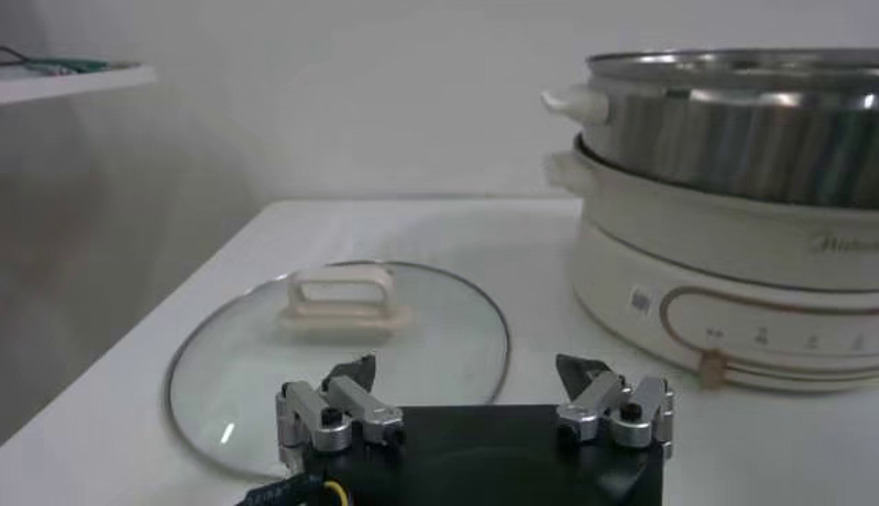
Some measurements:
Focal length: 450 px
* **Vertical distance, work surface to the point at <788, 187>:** 16 cm
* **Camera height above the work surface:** 24 cm
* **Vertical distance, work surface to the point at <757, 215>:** 14 cm
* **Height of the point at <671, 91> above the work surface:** 21 cm
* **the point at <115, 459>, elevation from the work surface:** 0 cm
